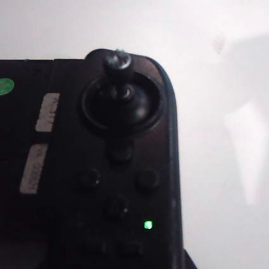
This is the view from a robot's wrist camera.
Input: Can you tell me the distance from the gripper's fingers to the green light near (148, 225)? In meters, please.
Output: 0.022 m
